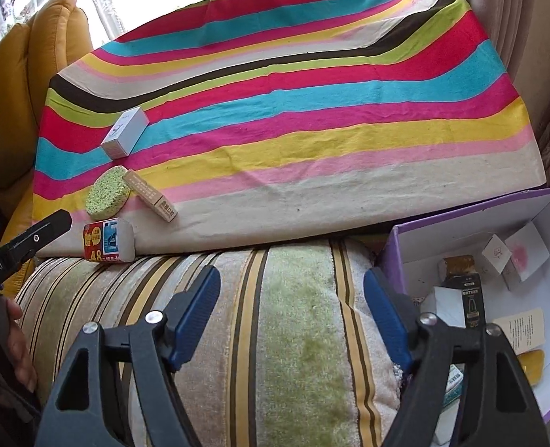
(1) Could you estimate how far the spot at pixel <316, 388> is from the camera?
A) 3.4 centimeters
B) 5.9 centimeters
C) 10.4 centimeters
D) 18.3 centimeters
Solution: C)
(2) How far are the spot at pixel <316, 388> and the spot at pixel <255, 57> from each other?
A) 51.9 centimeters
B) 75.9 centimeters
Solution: A)
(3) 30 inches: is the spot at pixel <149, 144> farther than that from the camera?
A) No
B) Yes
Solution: A)
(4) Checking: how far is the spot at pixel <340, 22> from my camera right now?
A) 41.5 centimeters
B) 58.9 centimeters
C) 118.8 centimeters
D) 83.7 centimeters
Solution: A)
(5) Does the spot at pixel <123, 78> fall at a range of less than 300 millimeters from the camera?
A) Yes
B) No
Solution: B)
